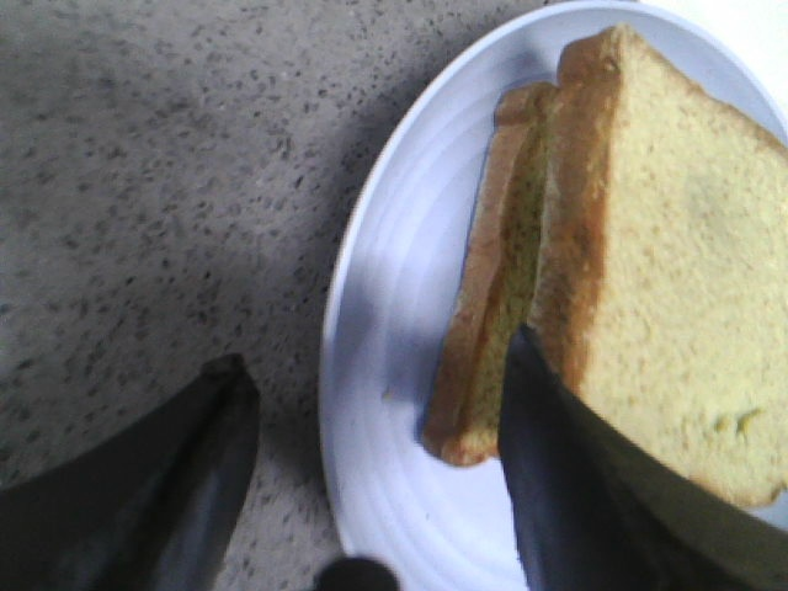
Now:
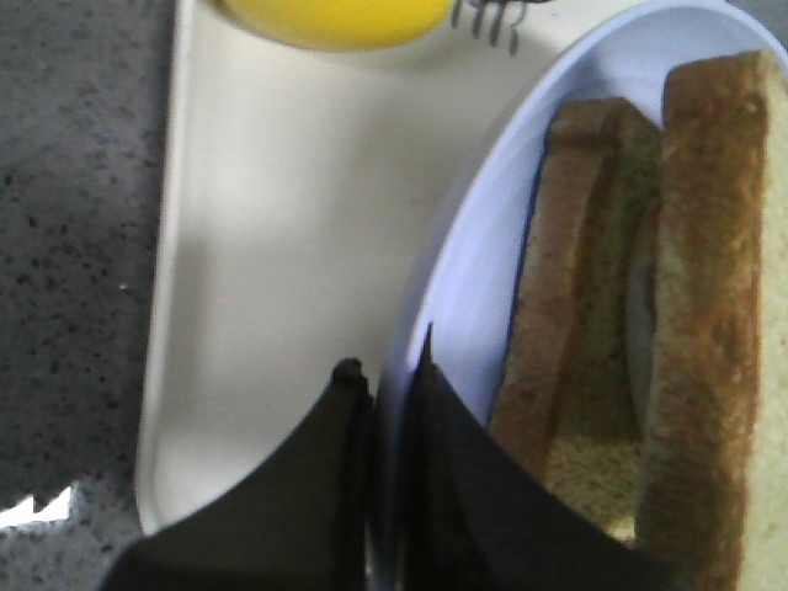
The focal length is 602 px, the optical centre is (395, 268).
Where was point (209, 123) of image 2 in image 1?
out of view
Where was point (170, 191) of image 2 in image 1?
out of view
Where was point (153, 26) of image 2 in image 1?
out of view
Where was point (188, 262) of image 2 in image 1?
out of view
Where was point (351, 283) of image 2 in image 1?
out of view
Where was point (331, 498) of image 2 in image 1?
on the gripper
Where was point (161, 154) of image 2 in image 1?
out of view
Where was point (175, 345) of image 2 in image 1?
out of view
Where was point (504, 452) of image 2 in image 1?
on the gripper
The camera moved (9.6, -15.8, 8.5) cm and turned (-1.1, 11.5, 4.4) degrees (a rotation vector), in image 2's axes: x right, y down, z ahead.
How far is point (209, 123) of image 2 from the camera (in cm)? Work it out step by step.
In image 1: out of view, so can't triangulate
Estimated depth ≈ 17.5 cm
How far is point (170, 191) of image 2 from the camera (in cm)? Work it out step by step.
In image 1: out of view, so can't triangulate
Estimated depth ≈ 16.1 cm
